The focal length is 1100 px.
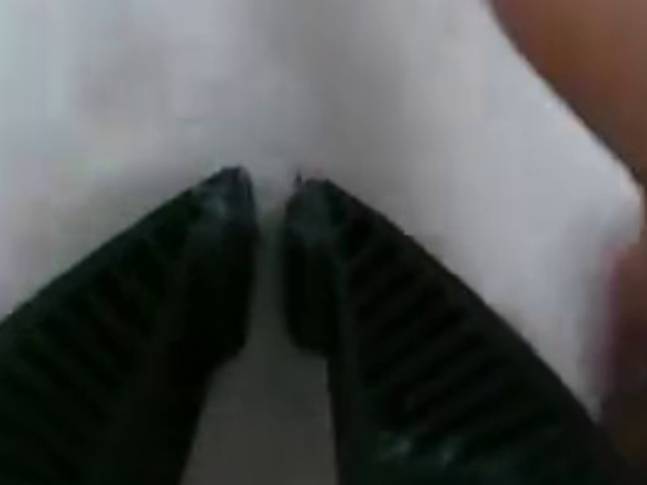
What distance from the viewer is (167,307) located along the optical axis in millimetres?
116

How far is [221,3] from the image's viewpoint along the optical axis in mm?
160

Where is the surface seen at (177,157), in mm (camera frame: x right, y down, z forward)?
(-21, -12, 155)

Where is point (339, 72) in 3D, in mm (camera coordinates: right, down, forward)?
(2, -26, 167)

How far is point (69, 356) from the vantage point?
0.351ft

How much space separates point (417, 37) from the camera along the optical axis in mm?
174

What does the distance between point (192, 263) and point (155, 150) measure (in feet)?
0.120

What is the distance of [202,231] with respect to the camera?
0.127 metres

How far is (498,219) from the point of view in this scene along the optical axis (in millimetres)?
178

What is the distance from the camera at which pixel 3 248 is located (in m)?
0.144

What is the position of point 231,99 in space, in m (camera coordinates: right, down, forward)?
(-0.013, -0.021, 0.160)

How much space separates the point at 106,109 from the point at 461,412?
0.246ft

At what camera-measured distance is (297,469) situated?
0.150 meters

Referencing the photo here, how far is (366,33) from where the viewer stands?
0.170 metres

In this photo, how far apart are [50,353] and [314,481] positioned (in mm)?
55
